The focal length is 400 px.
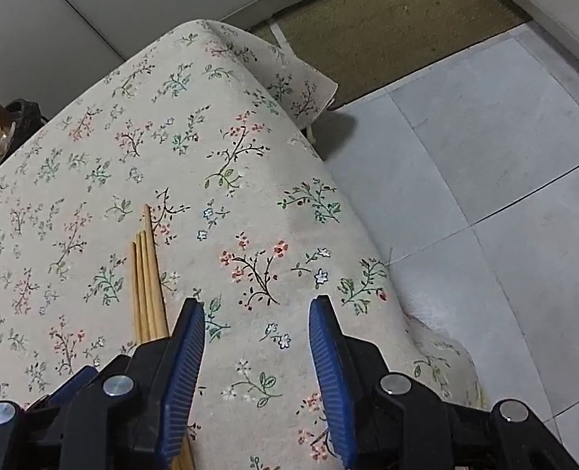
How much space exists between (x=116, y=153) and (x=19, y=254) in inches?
7.11

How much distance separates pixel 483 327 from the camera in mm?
485

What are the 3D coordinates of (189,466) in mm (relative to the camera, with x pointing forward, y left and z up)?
(228, 64, -156)

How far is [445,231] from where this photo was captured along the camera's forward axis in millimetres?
557

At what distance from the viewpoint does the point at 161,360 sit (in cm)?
9.0

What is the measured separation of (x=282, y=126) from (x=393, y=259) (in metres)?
0.307

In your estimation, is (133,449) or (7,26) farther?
(7,26)

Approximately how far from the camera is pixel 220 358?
0.258 meters

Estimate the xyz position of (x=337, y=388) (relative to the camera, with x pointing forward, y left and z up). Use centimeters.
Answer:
(8.5, -1.1, -3.5)

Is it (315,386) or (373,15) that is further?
(373,15)

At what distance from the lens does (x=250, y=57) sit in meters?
0.491

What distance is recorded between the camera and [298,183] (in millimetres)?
303

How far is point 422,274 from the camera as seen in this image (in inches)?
21.57

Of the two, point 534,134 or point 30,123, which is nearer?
point 534,134

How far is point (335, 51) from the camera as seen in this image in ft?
2.571

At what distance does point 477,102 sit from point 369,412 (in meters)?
0.670

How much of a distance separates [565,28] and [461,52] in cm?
22.2

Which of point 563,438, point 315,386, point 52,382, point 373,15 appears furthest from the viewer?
point 373,15

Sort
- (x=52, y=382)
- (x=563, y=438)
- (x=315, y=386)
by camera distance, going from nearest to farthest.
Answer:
1. (x=315, y=386)
2. (x=52, y=382)
3. (x=563, y=438)

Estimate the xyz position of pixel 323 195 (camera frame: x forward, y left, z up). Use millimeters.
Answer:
(307, -26, 31)

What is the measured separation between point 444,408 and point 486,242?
51.8cm

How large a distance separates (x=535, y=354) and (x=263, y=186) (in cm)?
42.7

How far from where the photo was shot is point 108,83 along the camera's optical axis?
45.8 centimetres
